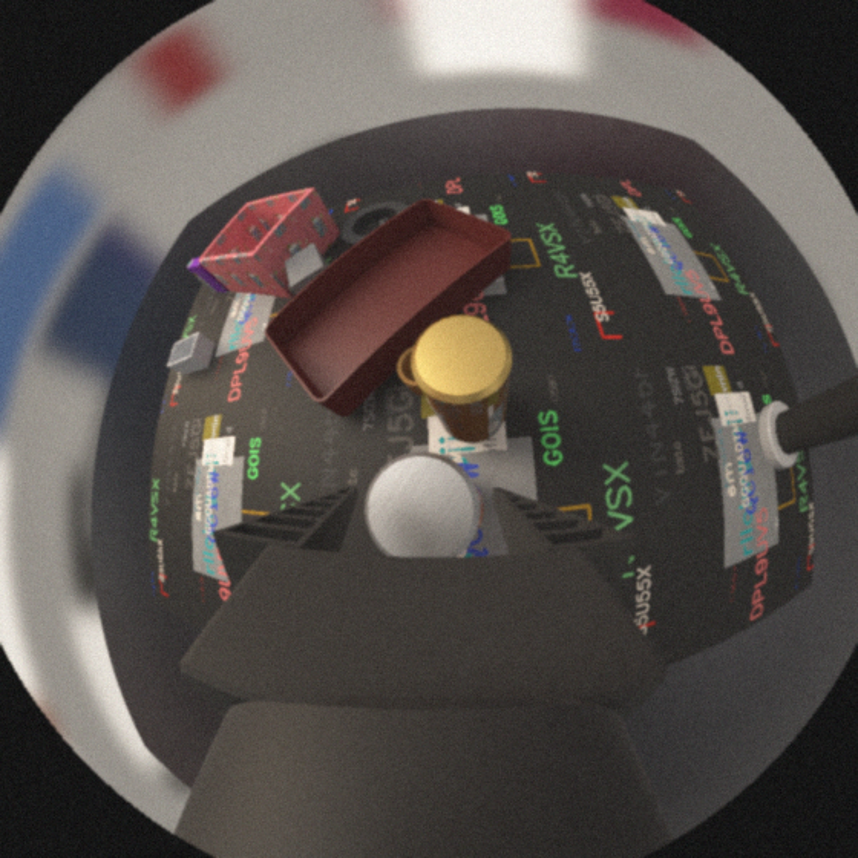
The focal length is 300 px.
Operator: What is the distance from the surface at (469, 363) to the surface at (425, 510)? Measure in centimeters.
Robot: 9.4 cm
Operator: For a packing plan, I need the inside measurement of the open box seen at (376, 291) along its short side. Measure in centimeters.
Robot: 15.5 cm
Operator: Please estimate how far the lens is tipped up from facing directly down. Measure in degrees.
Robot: 19°
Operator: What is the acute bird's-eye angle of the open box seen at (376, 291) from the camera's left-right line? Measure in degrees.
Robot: 44°
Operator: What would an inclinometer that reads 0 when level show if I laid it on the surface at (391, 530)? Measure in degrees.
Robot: 0°
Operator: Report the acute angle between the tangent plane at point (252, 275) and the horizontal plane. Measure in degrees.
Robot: 90°
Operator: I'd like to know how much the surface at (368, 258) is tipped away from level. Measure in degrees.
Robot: 89°
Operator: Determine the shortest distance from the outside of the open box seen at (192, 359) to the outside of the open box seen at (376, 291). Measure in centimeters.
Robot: 19.3 cm
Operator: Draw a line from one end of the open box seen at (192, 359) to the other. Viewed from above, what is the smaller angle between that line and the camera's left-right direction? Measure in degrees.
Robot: 0°
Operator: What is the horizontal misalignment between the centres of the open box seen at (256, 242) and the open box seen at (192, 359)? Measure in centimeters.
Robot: 23.8 cm
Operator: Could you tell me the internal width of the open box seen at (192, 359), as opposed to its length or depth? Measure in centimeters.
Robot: 4.4 cm
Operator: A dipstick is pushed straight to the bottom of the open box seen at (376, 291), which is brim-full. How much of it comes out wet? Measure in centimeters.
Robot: 5.1 cm
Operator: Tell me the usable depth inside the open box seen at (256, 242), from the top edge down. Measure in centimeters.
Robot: 9.9 cm
